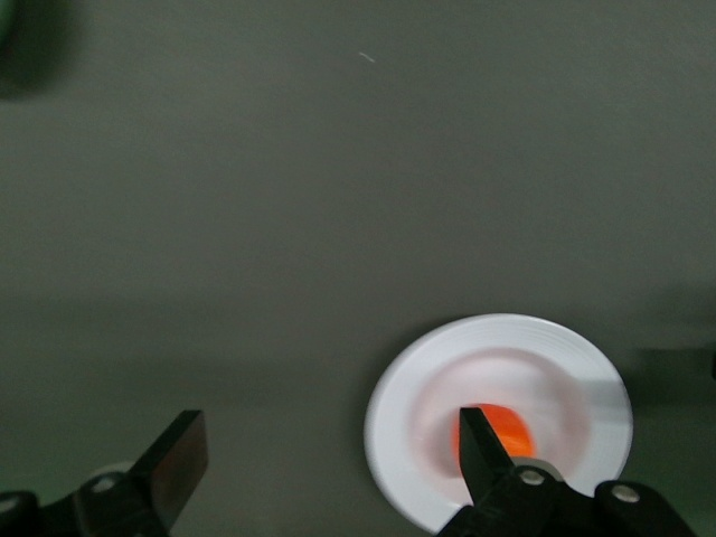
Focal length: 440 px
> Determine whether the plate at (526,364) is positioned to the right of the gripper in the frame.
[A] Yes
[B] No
A
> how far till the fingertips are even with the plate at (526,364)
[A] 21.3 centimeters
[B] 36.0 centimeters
A
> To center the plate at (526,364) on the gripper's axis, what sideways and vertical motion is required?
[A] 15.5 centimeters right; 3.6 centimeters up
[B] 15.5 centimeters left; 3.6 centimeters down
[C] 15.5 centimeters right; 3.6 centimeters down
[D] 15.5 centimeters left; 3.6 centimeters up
C
